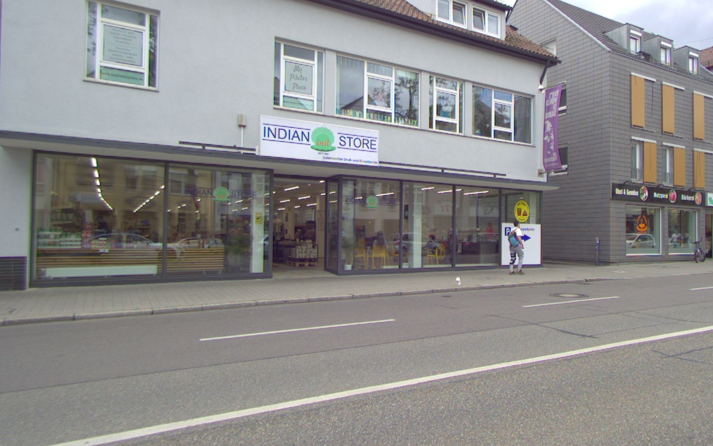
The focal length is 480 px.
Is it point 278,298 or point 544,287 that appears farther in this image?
point 544,287

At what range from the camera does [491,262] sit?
17.4m

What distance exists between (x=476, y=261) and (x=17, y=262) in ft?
44.2

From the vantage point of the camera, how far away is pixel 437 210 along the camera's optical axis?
838 inches

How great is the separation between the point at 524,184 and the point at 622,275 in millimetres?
4985

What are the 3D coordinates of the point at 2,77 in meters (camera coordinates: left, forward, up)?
(7.62, 10.91, 3.02)

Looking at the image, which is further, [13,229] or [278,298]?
[13,229]

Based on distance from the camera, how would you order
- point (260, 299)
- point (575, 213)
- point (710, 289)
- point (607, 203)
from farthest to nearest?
point (575, 213) → point (607, 203) → point (710, 289) → point (260, 299)

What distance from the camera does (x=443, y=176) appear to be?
1589cm

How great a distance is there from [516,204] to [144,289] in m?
13.2

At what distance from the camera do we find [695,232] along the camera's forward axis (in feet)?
76.3

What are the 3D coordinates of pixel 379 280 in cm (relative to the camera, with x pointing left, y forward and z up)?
(-60, 1258, -145)

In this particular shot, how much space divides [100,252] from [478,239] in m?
12.3

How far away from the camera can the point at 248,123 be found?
13.3 m

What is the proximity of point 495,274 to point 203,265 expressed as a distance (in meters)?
8.49

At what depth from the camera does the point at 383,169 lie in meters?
14.3

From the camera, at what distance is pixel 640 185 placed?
2095cm

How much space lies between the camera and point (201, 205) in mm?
21312

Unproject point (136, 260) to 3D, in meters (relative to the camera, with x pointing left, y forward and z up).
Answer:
(5.68, 12.85, -0.94)

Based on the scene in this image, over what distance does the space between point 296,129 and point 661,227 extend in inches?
735

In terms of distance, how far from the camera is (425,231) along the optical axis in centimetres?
2095

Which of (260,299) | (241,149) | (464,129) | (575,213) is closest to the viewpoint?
(260,299)

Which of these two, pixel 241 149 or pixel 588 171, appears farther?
pixel 588 171
